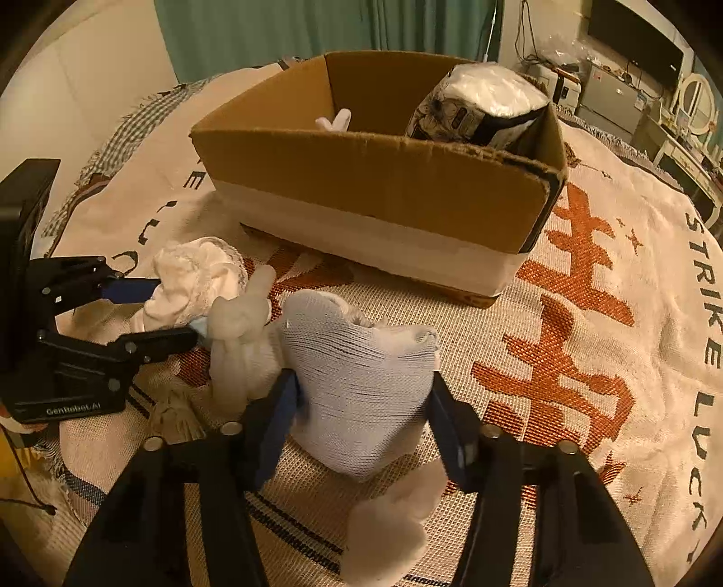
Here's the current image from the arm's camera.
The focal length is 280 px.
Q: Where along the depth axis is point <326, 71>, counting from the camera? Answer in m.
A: About 0.214 m.
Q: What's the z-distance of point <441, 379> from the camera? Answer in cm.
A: The depth is 10.4 cm.
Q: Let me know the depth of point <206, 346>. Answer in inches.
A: Close to 6.0 in.
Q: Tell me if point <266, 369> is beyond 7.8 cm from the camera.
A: Yes.
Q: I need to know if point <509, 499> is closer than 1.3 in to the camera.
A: No.
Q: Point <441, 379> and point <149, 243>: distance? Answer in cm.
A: Roughly 33.9 cm in a straight line.
